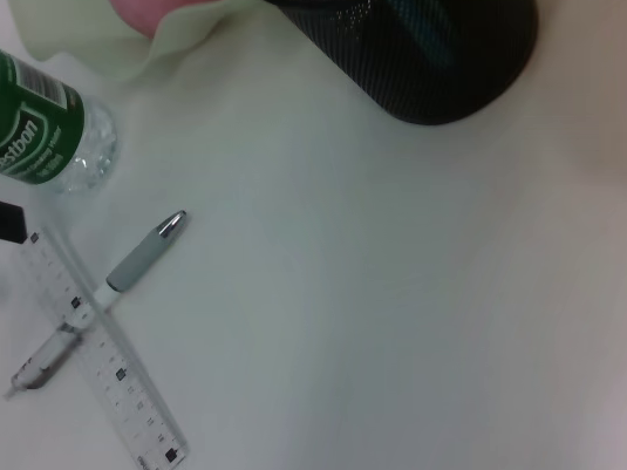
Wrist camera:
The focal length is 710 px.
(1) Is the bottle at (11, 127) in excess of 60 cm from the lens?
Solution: no
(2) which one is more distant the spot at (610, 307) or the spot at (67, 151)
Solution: the spot at (67, 151)
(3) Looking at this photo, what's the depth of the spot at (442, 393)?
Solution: about 27.6 cm
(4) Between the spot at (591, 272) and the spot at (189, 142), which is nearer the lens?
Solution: the spot at (591, 272)
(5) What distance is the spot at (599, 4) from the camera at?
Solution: about 28.5 cm
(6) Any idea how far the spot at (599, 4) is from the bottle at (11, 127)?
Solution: about 27.1 cm
